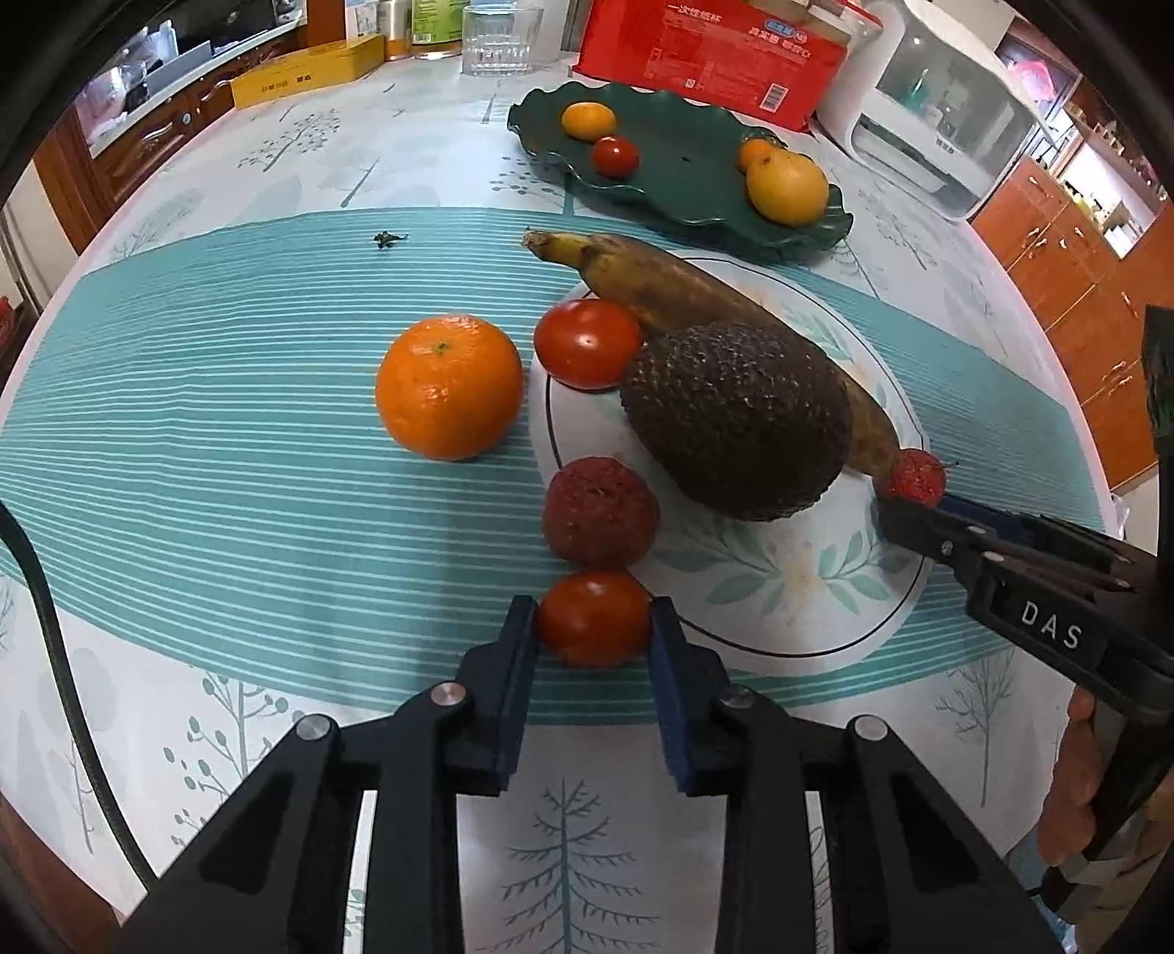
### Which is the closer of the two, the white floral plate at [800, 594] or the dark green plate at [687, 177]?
white floral plate

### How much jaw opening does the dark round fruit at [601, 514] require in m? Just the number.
0.031

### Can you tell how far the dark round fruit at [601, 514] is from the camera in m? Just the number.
0.118

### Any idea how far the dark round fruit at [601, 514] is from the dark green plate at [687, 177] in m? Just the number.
0.249

